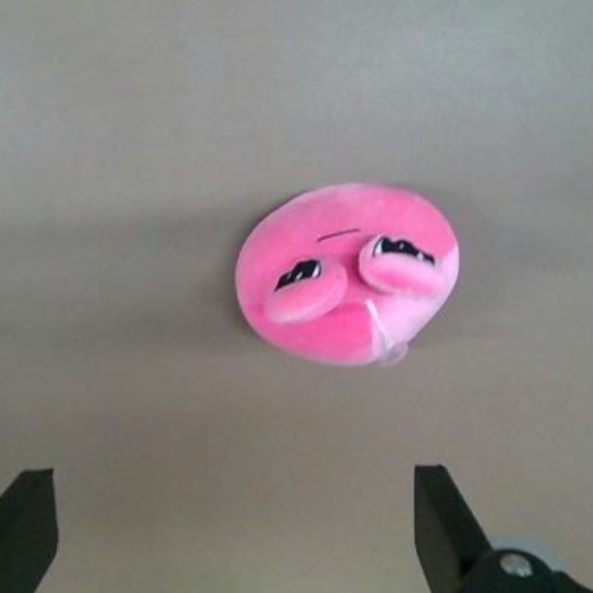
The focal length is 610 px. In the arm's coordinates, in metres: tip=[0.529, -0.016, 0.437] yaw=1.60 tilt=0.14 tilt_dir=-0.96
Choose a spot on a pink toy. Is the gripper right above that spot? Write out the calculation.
Pink toy: pixel (346, 270)
Going straight down, the gripper lands at: (301, 266)
Error right in the image ~ 0.031 m
Error up in the image ~ -0.005 m
Image right, in the arm's axes = (cos(yaw), sin(yaw)) = (cos(1.60), sin(1.60)) = (-0.029, 1.000)
Image up, in the arm's axes = (-sin(yaw), cos(yaw)) = (-1.000, -0.029)
Move = error right * image right + error up * image up = 0.031 * (-0.029, 1.000) + (-0.005) * (-1.000, -0.029) = (0.004, 0.031) m
Target = tip + move = (0.529, -0.016) + (0.004, 0.031) = (0.533, 0.015) m
Distance to move = sqrt(0.004**2 + 0.031**2) = 0.031 m
Lined up (within 0.02 m)? 0.031 >= 0.02, so no
